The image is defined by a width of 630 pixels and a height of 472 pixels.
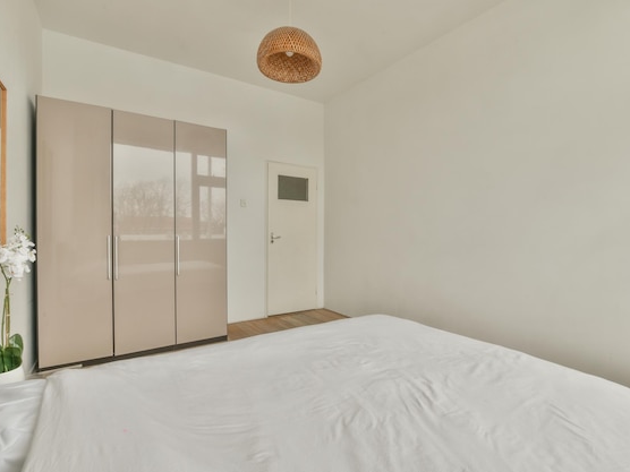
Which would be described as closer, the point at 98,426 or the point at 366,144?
the point at 98,426

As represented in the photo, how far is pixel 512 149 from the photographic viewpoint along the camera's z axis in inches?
95.4

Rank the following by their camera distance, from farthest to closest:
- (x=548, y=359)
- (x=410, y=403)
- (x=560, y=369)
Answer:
(x=548, y=359) → (x=560, y=369) → (x=410, y=403)

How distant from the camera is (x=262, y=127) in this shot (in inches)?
159

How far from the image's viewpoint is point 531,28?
2302mm

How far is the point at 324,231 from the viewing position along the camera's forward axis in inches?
179

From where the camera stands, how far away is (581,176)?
2066mm

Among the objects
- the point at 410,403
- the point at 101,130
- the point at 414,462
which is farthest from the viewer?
the point at 101,130

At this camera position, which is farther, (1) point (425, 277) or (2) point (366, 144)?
(2) point (366, 144)

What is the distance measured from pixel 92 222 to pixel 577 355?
149 inches

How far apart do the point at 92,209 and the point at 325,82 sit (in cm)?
289

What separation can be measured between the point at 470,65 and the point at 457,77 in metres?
0.14

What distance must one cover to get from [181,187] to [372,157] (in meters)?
2.13

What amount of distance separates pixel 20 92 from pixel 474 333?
3.91 metres

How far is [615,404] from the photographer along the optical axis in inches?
41.0

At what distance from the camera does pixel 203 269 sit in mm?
3158

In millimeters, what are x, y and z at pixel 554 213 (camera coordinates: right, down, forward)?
(1665, -159, 2193)

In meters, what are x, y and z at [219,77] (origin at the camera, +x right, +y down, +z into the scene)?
(-1.13, -1.87, 3.72)

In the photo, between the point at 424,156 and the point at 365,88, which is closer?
the point at 424,156

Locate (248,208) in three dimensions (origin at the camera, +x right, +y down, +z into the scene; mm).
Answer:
(-828, -342, 3937)

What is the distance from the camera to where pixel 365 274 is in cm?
384

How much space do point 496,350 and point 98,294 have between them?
116 inches

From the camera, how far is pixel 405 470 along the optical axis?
748mm
